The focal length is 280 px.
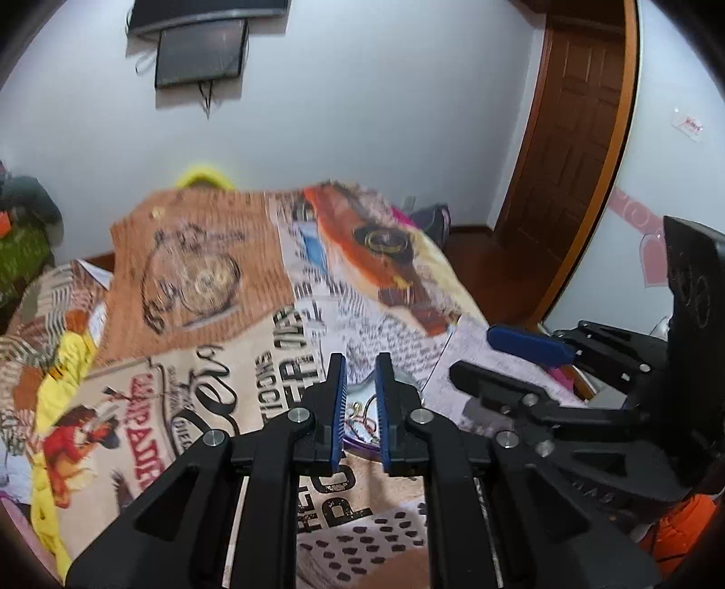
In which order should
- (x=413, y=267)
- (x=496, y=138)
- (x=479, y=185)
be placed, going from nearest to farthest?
(x=413, y=267) < (x=496, y=138) < (x=479, y=185)

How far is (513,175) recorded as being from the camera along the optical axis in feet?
5.796

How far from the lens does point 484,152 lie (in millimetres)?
1666

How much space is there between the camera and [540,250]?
1.697 m

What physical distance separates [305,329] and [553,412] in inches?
12.52

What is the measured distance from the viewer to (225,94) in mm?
891

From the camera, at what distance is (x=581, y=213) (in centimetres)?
132.3

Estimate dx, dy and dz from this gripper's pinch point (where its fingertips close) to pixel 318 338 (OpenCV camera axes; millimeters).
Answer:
(-56, 23, 214)

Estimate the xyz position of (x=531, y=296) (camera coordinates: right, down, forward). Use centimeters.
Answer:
(110.9, 2.7, 160.4)

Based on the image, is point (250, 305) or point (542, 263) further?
point (542, 263)

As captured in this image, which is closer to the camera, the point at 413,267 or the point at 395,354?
the point at 395,354

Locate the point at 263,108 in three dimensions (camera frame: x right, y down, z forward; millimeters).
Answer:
(-459, -843, 1017)

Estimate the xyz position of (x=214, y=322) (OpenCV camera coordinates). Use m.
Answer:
(-0.255, 0.052, 0.428)

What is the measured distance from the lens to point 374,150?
1.397 meters

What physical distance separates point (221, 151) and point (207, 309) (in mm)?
1007

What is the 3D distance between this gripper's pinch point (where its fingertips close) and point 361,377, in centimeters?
18.8

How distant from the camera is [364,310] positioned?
0.464m

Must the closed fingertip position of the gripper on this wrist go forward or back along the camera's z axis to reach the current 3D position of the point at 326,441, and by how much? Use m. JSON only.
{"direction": "back", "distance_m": 0.059}

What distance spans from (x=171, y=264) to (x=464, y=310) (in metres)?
0.612

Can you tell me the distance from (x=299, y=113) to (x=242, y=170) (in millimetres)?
387

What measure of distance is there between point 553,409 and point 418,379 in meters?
0.232

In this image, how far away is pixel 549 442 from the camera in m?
0.075

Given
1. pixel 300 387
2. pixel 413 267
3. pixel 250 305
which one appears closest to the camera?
pixel 300 387

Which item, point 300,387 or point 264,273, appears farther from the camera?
point 264,273

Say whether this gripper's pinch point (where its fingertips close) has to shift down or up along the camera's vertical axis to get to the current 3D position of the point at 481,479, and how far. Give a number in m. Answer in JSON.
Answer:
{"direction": "down", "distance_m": 0.019}

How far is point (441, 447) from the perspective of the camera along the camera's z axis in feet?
0.213

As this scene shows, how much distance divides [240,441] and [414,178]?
5.774 ft
